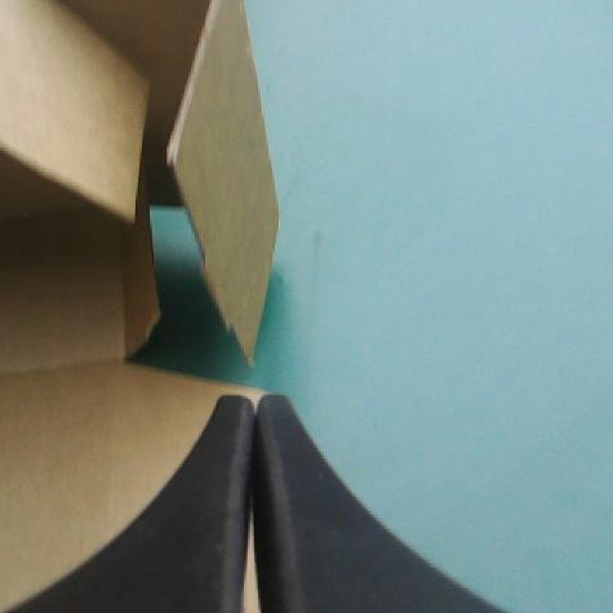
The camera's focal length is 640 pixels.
Only counting the approach direction, the box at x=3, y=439 is forward of the fingertip plane by 21.0cm.
To line up with the box, the gripper must shift left.
